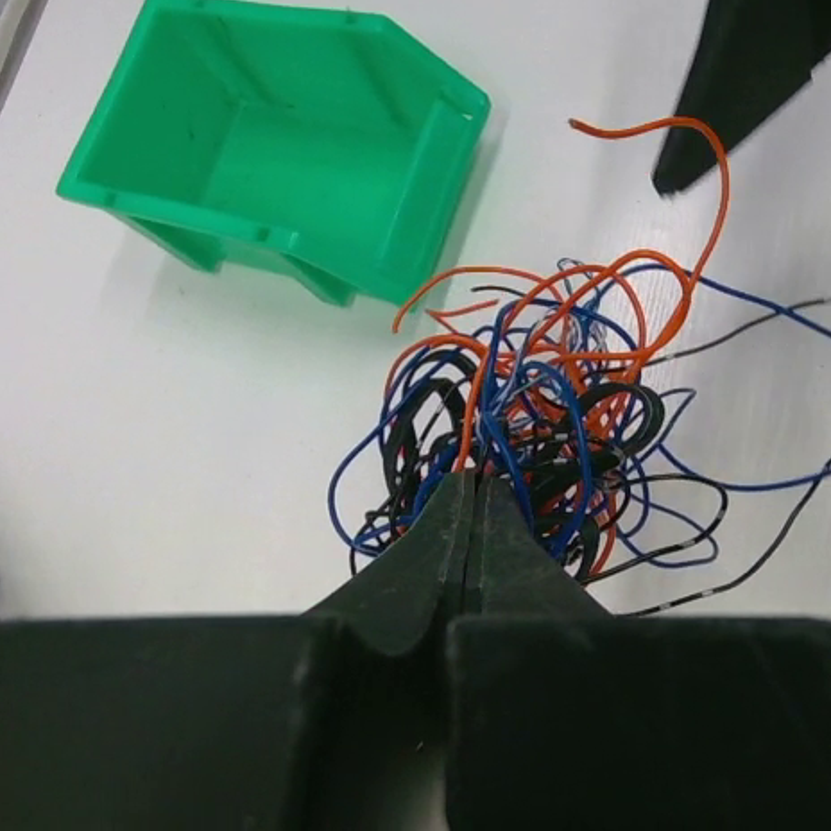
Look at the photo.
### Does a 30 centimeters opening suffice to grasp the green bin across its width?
yes

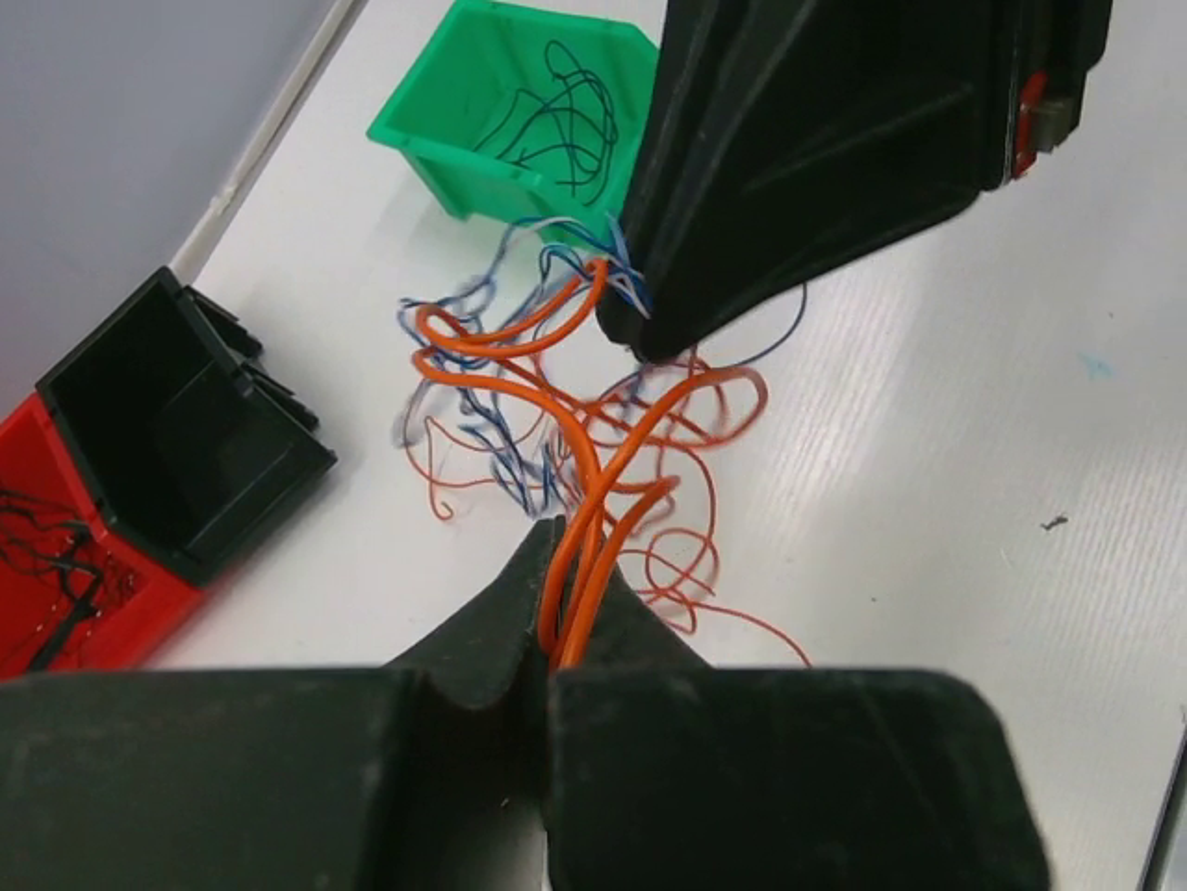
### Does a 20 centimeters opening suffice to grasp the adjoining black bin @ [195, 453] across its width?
yes

